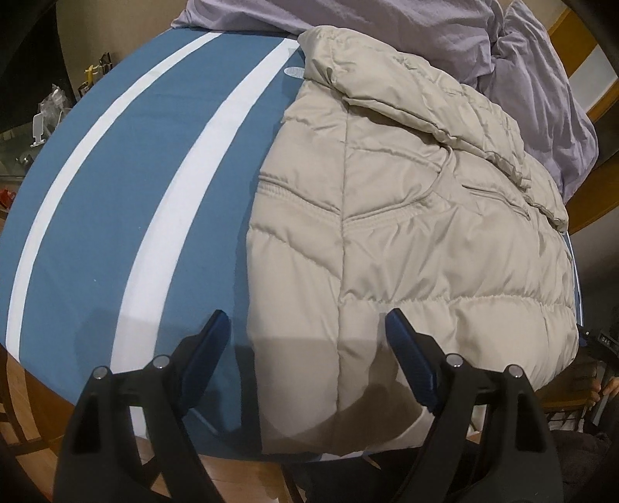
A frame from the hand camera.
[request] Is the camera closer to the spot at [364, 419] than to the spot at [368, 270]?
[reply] yes
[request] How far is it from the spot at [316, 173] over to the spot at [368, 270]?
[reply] approx. 7.2 centimeters
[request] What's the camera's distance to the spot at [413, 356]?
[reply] approx. 8.0 centimeters
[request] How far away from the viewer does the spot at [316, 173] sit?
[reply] approx. 14.9 centimeters
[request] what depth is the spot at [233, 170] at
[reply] approx. 15.6 centimeters
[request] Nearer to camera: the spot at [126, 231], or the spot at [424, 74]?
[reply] the spot at [126, 231]
